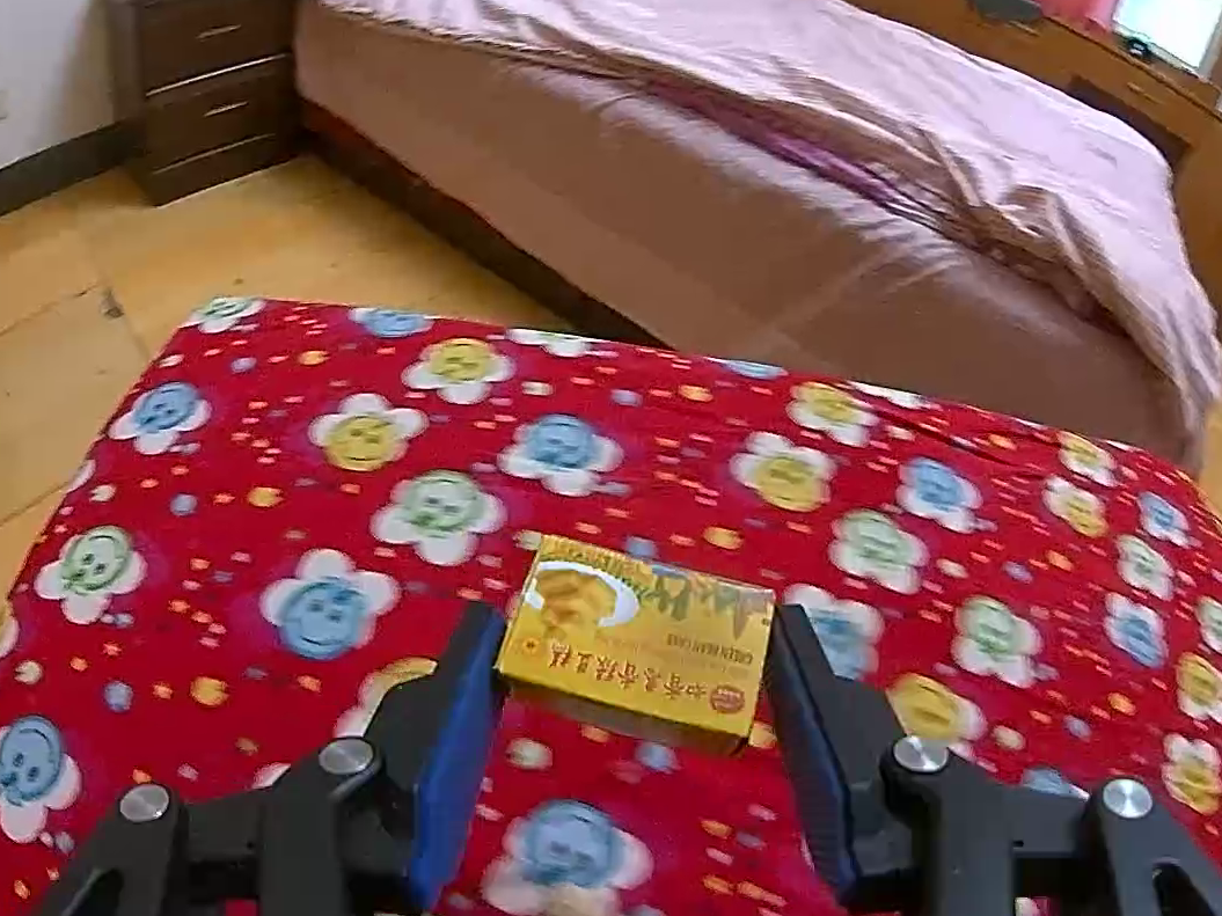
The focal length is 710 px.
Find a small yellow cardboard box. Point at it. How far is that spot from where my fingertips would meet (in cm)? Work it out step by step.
Where the fingertips would meet: pixel (642, 624), depth ~ 13.1 cm
Small yellow cardboard box: pixel (642, 643), depth ~ 10.8 cm
Ahead = object depth - fingertip depth = 10.8 - 13.1 = -2.3 cm
Right of the fingertips ~ 0.0 cm
Down from the fingertips ~ -0.3 cm
Straight-line distance = sqrt(ahead**2 + right**2 + down**2) = sqrt((-2.3)**2 + 0.0**2 + (-0.3)**2) = 2.3 cm
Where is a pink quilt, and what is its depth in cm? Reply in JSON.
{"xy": [769, 56], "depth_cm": 95.5}
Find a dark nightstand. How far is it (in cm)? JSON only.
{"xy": [213, 79], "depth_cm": 122.7}
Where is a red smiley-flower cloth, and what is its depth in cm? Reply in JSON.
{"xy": [375, 507], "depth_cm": 22.9}
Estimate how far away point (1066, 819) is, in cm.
6.7
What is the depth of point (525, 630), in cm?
10.8
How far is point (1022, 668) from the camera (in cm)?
23.1
